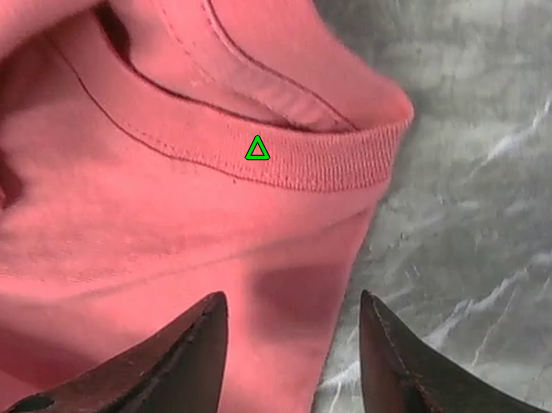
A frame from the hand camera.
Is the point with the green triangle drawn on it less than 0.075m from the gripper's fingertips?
yes
